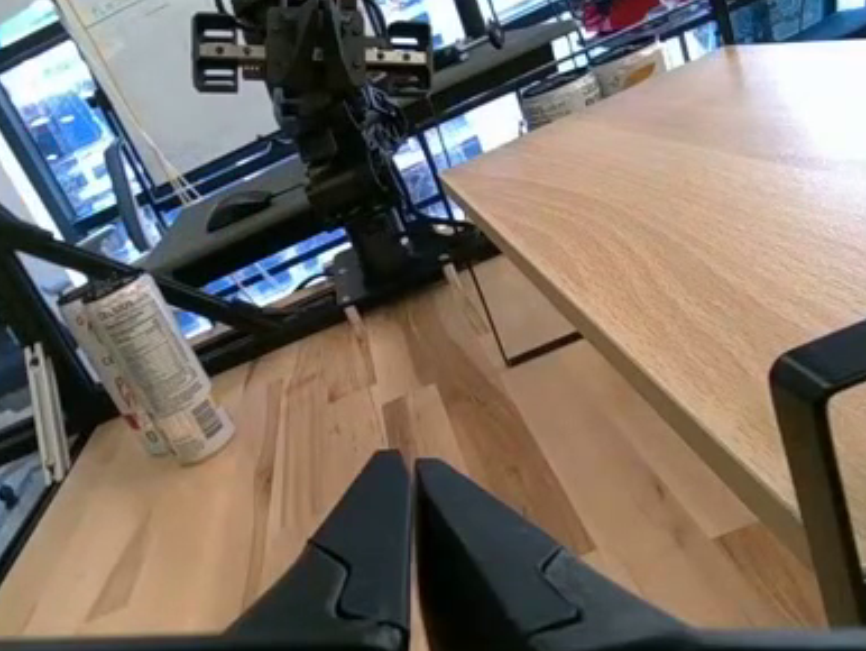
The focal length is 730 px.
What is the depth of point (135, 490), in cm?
59.9
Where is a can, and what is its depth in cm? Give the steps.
Position in the image: (131, 315)
Opposite edges: (110, 282), (212, 452)
Size in the image = √((212 - 110)² + (452 - 282)²) = 198 px
Actual size ≈ 15.5 cm
Distance = focal length · actual size / size in the image = 730 · 15.5 / 198 = 57.1 cm
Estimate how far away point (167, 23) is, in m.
3.28
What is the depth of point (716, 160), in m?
0.28
